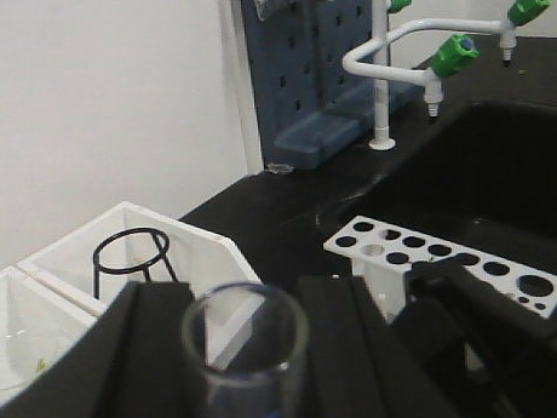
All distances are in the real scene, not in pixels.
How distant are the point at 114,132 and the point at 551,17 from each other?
114.9 cm

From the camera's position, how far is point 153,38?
0.81 m

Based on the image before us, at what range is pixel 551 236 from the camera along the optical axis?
1.16 meters

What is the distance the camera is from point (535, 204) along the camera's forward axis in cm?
115.6

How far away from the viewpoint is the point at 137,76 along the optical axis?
31.67 inches

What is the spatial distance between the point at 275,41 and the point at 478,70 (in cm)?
56.6

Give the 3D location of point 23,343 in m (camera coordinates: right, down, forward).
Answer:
(-0.271, 0.143, 0.636)

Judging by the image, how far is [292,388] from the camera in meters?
0.09

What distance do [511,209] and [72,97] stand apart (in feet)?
2.81

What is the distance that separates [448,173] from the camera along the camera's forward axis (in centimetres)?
114.3

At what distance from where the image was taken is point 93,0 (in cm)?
72.5

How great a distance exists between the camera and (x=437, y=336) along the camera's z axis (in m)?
0.21

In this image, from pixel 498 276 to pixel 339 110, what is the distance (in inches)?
22.89

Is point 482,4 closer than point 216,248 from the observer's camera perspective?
No

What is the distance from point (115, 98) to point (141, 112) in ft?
0.16

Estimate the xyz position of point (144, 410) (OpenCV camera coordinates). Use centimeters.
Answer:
(-1.8, 2.8, 8.4)

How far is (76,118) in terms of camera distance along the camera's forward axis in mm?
747

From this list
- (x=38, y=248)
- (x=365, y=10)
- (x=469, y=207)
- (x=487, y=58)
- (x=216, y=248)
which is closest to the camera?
(x=216, y=248)

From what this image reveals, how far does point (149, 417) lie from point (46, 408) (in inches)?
0.53

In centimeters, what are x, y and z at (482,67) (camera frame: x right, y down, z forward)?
(45.0, -31.3, 132.7)

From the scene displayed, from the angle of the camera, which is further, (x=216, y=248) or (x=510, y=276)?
(x=216, y=248)

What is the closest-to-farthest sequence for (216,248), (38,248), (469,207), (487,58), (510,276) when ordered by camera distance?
(510,276) < (216,248) < (38,248) < (469,207) < (487,58)

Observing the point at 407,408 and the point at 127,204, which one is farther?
the point at 127,204
